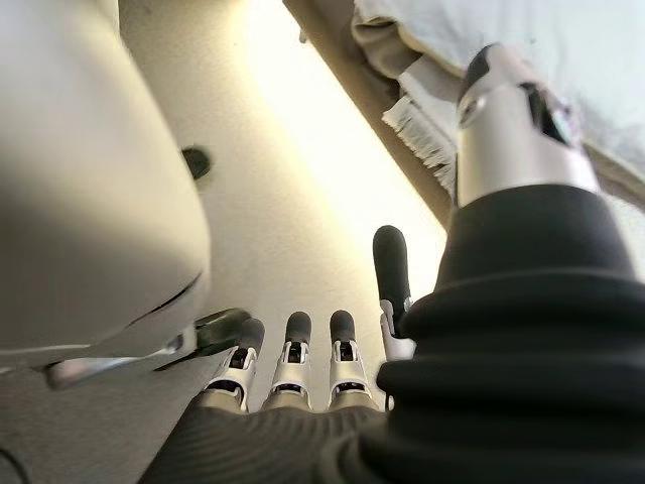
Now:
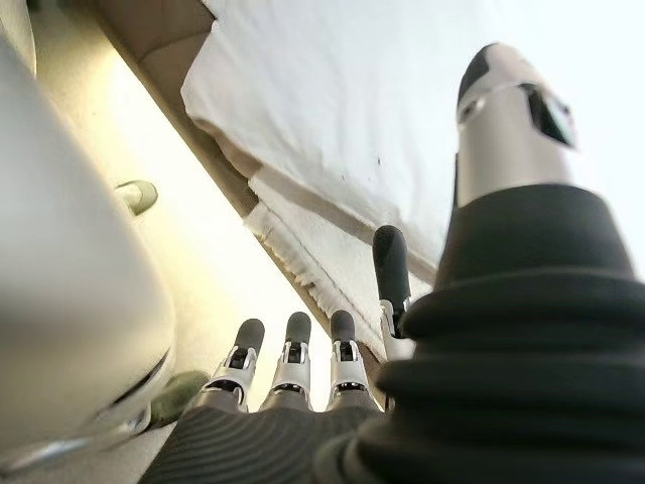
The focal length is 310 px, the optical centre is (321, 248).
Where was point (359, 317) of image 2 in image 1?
hidden
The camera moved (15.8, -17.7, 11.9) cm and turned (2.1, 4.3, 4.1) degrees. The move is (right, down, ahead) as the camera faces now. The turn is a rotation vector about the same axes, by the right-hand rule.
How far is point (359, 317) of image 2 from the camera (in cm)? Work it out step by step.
In image 1: hidden, so can't triangulate
Depth ≈ 38.5 cm
